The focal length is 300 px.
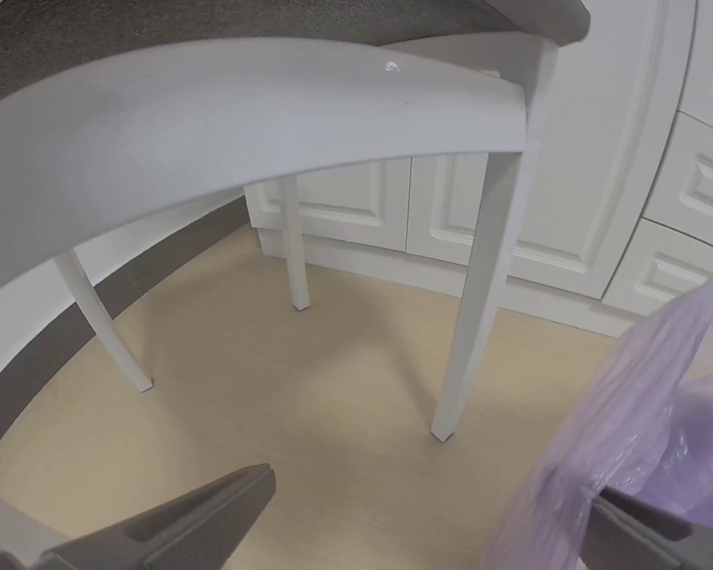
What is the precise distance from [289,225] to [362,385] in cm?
28.5

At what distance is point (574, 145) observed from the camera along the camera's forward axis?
35.8cm

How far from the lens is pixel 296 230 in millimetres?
508

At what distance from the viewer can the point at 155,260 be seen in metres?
0.70

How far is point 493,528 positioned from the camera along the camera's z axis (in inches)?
9.44

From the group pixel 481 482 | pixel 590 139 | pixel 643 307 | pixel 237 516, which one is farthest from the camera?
pixel 643 307

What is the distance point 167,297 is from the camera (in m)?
0.66

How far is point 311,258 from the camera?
2.412 ft

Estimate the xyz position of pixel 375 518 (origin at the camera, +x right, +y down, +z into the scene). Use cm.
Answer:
(1.4, 26.1, 27.0)

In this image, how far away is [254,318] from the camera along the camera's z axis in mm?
584

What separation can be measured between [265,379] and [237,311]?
20.7 centimetres

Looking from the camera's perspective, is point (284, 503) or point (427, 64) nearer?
point (427, 64)

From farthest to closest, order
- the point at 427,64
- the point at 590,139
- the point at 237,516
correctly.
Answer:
the point at 590,139 → the point at 427,64 → the point at 237,516

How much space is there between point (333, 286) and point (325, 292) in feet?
0.09

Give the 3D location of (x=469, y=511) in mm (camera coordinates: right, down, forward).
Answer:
(124, 262, 263)

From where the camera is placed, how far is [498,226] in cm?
18.4

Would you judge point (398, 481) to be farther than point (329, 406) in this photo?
No

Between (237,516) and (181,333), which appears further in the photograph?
(181,333)

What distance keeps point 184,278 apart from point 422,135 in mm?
778

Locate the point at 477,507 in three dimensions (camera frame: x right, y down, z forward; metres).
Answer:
(0.136, 0.259, 0.265)

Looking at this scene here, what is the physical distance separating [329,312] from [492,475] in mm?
407

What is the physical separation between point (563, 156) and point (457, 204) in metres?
0.20

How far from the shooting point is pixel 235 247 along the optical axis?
84.7cm
